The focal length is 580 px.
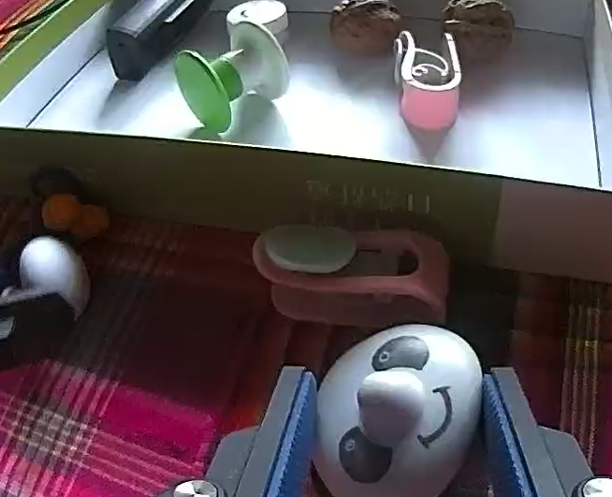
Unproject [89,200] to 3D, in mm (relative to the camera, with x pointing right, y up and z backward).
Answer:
(-74, 16, -187)

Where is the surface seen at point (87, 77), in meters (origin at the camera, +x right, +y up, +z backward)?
(-0.107, 0.081, -0.256)

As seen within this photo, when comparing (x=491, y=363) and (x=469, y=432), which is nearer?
(x=469, y=432)

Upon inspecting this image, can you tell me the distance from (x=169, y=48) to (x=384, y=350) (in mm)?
198

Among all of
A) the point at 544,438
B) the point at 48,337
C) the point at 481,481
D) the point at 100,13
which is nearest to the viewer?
the point at 544,438

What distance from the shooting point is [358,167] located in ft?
0.46

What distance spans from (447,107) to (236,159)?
8.2cm

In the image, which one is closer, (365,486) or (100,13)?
(365,486)

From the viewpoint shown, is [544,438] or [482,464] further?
[482,464]

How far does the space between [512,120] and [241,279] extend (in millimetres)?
112

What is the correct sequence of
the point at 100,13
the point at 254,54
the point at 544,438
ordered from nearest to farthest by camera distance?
the point at 544,438 → the point at 254,54 → the point at 100,13

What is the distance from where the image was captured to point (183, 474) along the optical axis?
0.429 feet

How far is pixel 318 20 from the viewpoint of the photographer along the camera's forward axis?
25.7 centimetres

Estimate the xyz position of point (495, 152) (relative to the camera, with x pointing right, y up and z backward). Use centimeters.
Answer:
(6.4, 3.3, -18.6)

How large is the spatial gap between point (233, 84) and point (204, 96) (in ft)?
0.04

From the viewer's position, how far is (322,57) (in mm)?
237

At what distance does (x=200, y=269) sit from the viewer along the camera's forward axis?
0.17 meters

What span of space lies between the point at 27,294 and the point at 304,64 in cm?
15.0

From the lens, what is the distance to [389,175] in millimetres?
139

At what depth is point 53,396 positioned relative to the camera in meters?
0.15

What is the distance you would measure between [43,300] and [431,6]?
0.662 ft

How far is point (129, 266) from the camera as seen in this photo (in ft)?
0.58

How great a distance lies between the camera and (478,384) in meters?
0.11
